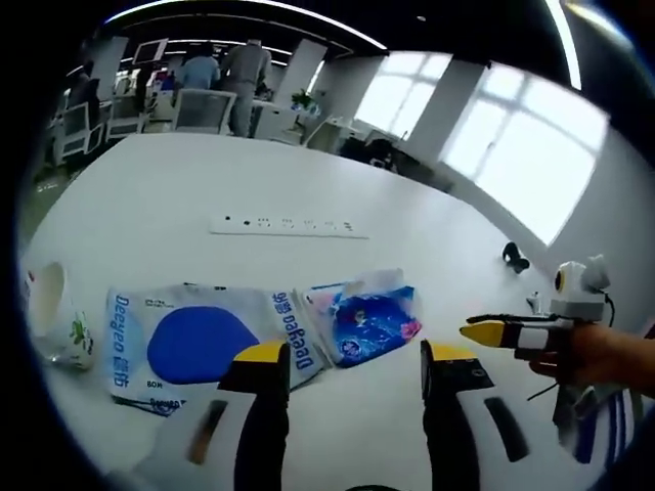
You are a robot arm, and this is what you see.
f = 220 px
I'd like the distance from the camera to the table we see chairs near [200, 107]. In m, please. 0.973 m.
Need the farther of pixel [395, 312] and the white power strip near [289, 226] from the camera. The white power strip near [289, 226].
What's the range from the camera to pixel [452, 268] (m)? 0.489 m.
